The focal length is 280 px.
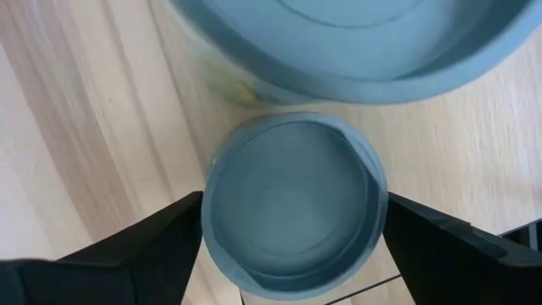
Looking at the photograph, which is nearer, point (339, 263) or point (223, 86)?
point (339, 263)

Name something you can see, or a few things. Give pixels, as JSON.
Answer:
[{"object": "larger can", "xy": [355, 42]}]

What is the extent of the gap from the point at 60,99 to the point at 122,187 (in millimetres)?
56

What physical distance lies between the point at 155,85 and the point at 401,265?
0.471 ft

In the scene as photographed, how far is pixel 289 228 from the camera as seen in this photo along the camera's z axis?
0.102m

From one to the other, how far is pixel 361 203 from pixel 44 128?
0.526ft

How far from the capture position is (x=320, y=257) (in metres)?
0.104

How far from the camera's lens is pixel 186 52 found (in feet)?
0.499

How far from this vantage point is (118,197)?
15.5 centimetres

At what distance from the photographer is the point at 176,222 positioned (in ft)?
0.258

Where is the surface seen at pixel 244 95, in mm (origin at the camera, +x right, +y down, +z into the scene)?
(-13, -32, 152)

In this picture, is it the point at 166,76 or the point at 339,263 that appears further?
the point at 166,76

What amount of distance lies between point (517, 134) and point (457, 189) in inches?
1.84

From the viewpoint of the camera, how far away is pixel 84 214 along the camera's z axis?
0.500 feet

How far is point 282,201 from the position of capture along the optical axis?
100mm

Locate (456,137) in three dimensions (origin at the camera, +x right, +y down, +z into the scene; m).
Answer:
(0.100, -0.009, 0.145)

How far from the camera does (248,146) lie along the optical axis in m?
0.094

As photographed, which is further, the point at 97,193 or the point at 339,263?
the point at 97,193
